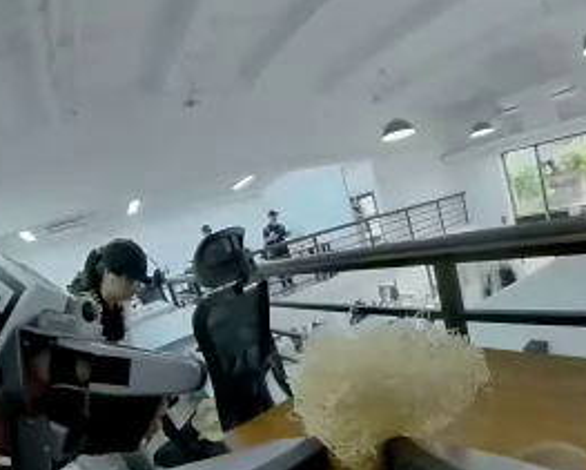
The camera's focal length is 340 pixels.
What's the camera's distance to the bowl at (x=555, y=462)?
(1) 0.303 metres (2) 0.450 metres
(1)

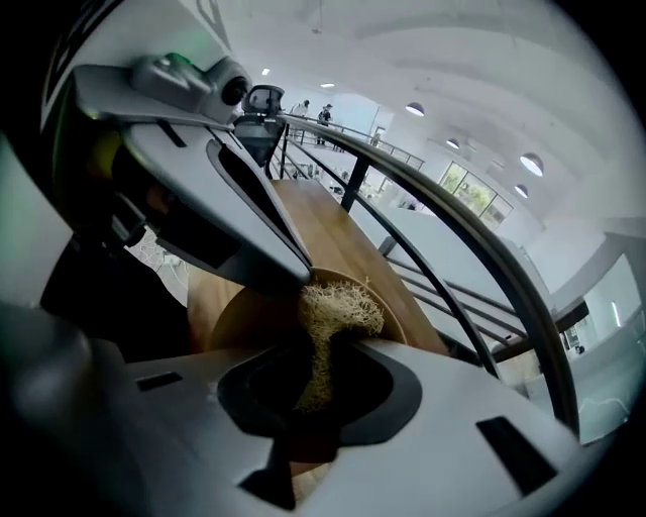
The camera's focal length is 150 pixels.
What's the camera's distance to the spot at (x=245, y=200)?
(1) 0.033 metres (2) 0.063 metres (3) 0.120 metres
(2)

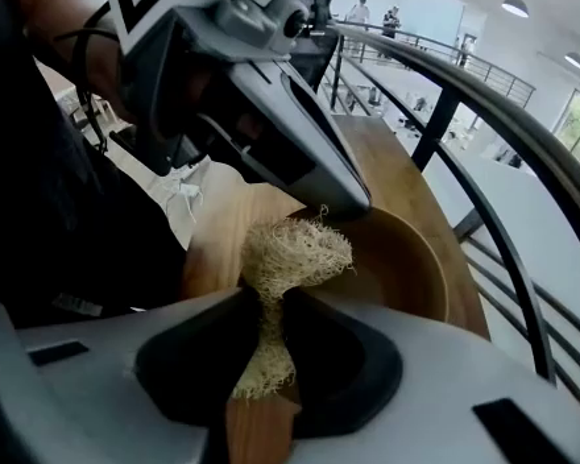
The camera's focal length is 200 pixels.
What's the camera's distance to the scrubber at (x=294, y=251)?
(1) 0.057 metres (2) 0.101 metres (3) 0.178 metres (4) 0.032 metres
(2)

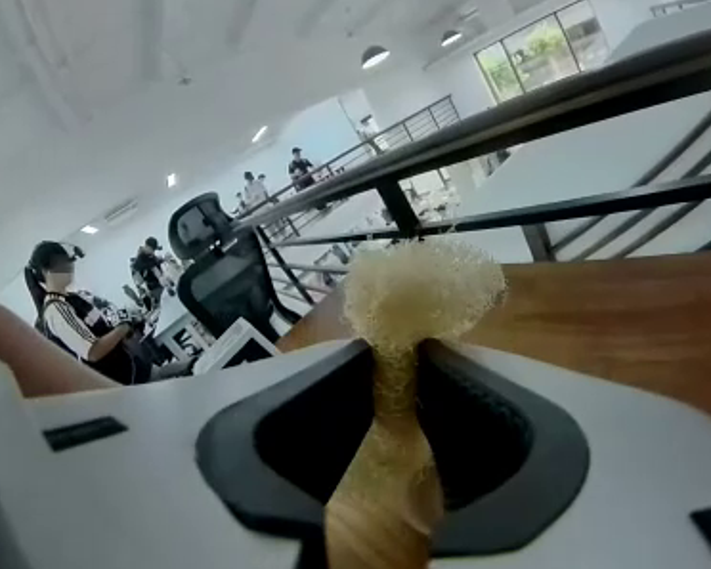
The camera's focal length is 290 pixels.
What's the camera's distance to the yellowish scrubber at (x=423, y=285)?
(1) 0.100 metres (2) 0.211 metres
(1)

